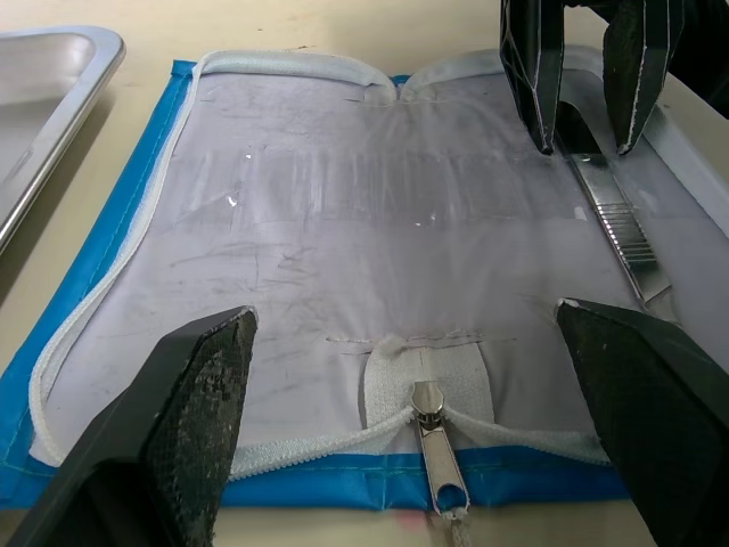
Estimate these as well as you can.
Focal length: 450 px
Tell me whether the spot at (486, 161) is closer to the camera than the spot at (300, 487). Answer yes or no.

no

What is the depth value of the spot at (373, 447)? No need to be exact.

9 centimeters or so.

Checking: how far is the spot at (254, 407) from my camera right now? No need to be exact.

10 centimeters.

distance from the spot at (341, 448) to the spot at (60, 298)? No need to be exact.

The distance is about 9 centimeters.

depth of the spot at (60, 298)
No need to be exact.

12 centimeters, roughly.

Please tell me the depth of the spot at (681, 229) as seen from the camera. No need to be exact.

Its depth is about 12 centimeters.

How far do you reckon the spot at (300, 487) is from the spot at (254, 407)? No need to be exact.

Straight line: 2 centimeters.

The spot at (341, 448) is how far from the camera? No need to be exact.

9 centimeters from the camera.

